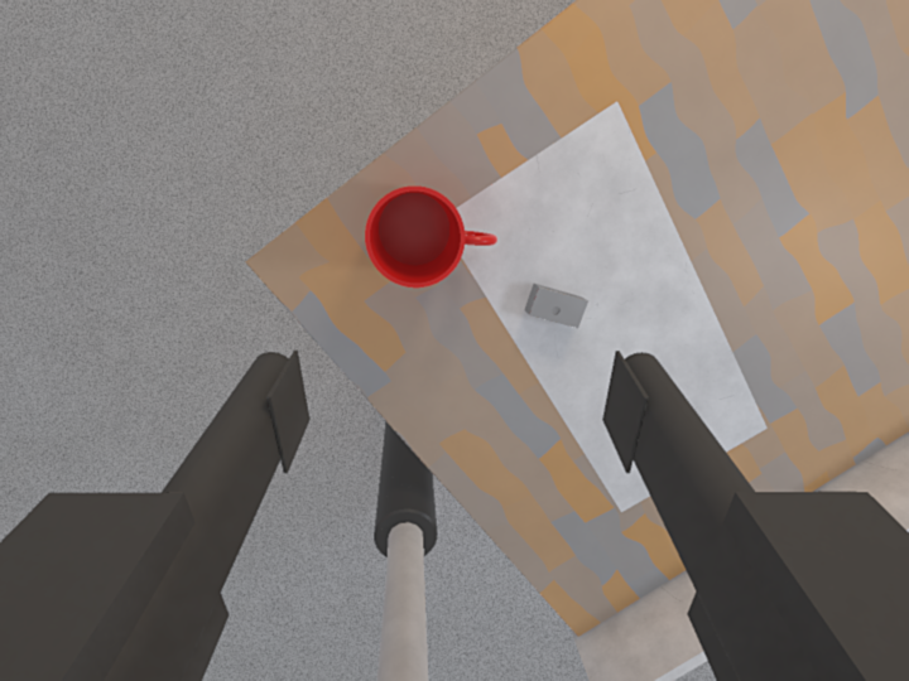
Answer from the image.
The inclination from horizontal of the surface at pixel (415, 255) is 0 deg.
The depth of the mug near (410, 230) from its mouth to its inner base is 11 cm.
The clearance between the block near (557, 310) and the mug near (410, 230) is 9 cm.
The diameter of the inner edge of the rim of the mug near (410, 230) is 9 cm.
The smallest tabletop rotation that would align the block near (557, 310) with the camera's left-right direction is 16 deg.
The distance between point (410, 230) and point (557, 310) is 20 cm.
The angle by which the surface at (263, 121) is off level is 0 deg.
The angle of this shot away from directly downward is 18 deg.
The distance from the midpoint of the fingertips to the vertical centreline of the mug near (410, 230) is 1 cm.
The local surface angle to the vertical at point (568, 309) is 90 deg.
